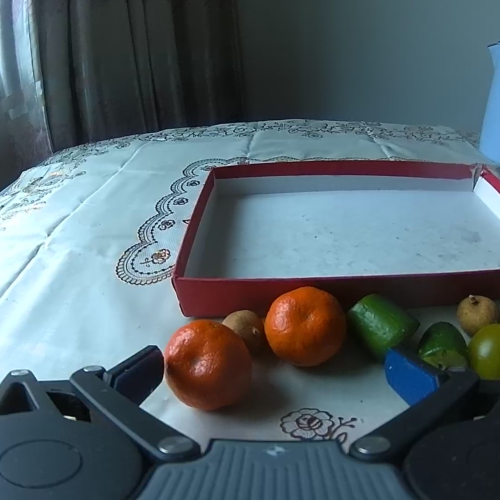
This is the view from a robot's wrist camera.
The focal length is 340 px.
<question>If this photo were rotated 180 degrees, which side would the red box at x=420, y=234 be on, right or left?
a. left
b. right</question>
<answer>a.</answer>
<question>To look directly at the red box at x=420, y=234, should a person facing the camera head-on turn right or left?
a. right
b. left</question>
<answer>b.</answer>
